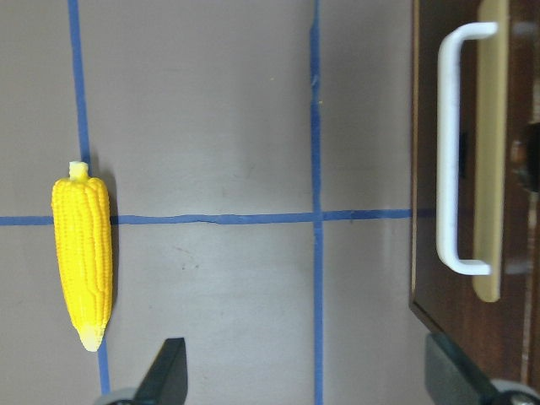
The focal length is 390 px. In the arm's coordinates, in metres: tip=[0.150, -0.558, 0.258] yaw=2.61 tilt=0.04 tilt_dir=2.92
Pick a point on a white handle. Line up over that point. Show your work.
White handle: pixel (475, 29)
Where the gripper would land: (276, 232)
Error right in the image ≈ 0.123 m
Error up in the image ≈ 0.156 m
Image right, in the arm's axes = (cos(yaw), sin(yaw)) = (cos(2.61), sin(2.61)) = (-0.862, 0.507)
Image up, in the arm's axes = (-sin(yaw), cos(yaw)) = (-0.507, -0.862)
Move = error right × image right + error up × image up = 0.123 × (-0.862, 0.507) + 0.156 × (-0.507, -0.862) = (-0.185, -0.072) m
Goal = tip + move = (0.150, -0.558) + (-0.185, -0.072) = (-0.035, -0.630) m
Distance to move = √((-0.185)² + (-0.072)²) = 0.199 m
Already lined up (within 0.02 m)? 0.199 ≥ 0.02, so no
